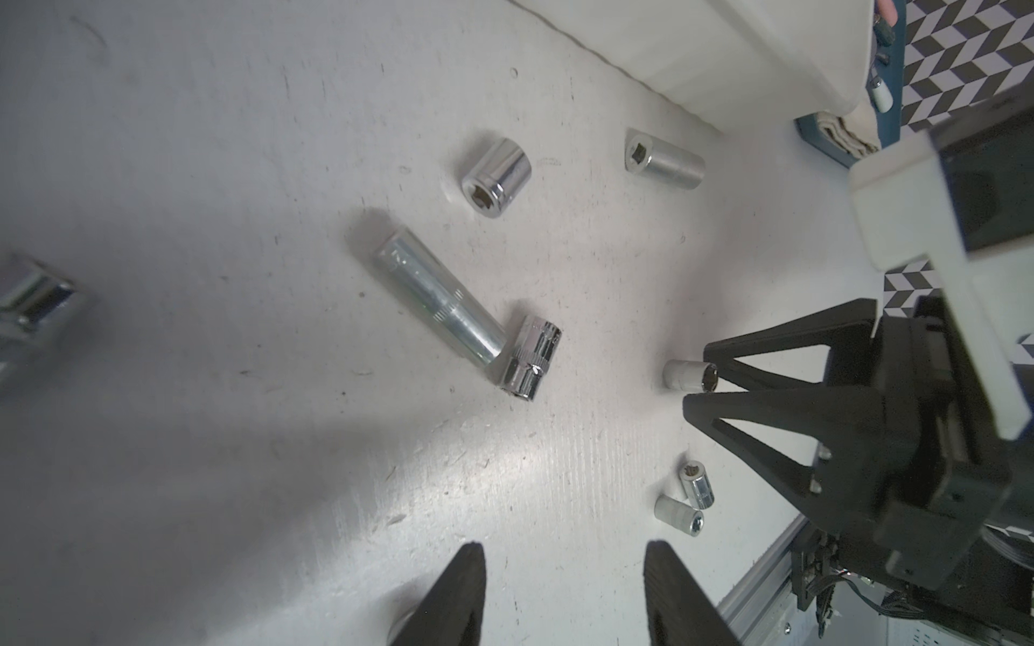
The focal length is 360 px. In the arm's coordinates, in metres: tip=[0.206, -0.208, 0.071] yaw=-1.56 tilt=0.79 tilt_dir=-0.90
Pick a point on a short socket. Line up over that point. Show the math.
Short socket: pixel (531, 359)
Spot straight below the gripper: (451, 480)
Error right in the image ≈ 0.025 m
Error up in the image ≈ 0.042 m
Image right, in the arm's axes = (cos(yaw), sin(yaw)) = (cos(-1.56), sin(-1.56)) = (0.011, -1.000)
Image up, in the arm's axes = (-sin(yaw), cos(yaw)) = (1.000, 0.011)
Move = error right · image right + error up · image up = 0.025 · (0.011, -1.000) + 0.042 · (1.000, 0.011) = (0.042, -0.025) m
New position = tip + move = (0.206, -0.208) + (0.042, -0.025) = (0.248, -0.233) m
Distance to move = √(0.042² + (-0.025)²) = 0.049 m
Lined up already (within 0.02 m)? 0.049 ≥ 0.02, so no
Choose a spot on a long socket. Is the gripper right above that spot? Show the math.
Long socket: pixel (437, 305)
Spot straight below the gripper: (451, 480)
Error right in the image ≈ -0.012 m
Error up in the image ≈ 0.059 m
Image right, in the arm's axes = (cos(yaw), sin(yaw)) = (cos(-1.56), sin(-1.56)) = (0.011, -1.000)
Image up, in the arm's axes = (-sin(yaw), cos(yaw)) = (1.000, 0.011)
Move = error right · image right + error up · image up = -0.012 · (0.011, -1.000) + 0.059 · (1.000, 0.011) = (0.059, 0.013) m
New position = tip + move = (0.206, -0.208) + (0.059, 0.013) = (0.265, -0.195) m
Distance to move = √(0.059² + 0.013²) = 0.060 m
Lined up (within 0.02 m)? 0.060 ≥ 0.02, so no
